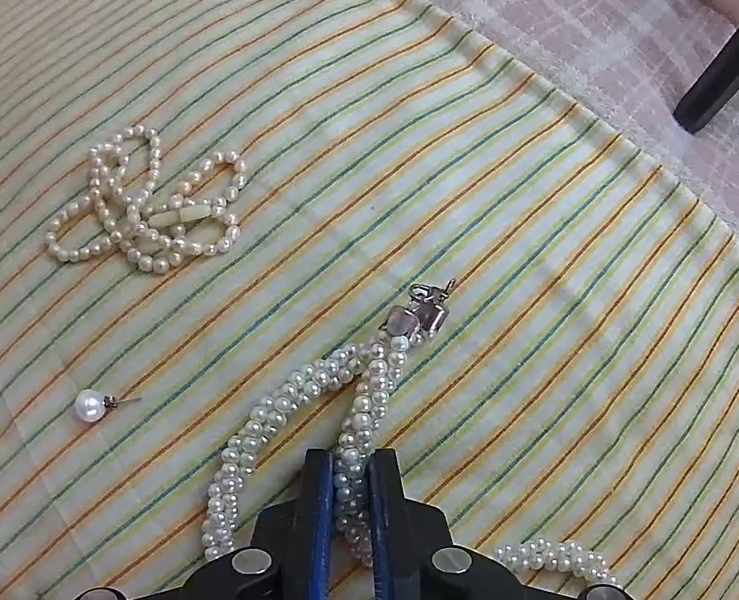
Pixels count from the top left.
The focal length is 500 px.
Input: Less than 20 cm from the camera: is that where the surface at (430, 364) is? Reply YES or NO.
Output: YES.
